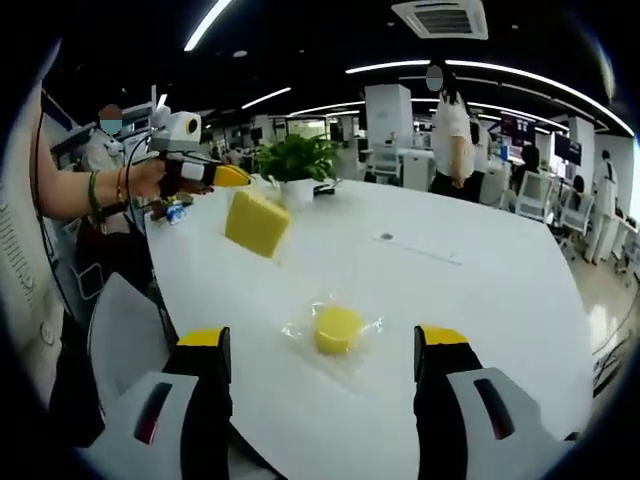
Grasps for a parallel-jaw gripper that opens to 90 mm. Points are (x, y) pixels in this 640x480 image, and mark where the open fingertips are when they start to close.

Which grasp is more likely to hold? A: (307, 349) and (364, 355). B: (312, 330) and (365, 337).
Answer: B

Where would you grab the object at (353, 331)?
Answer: [[312, 335], [366, 332]]

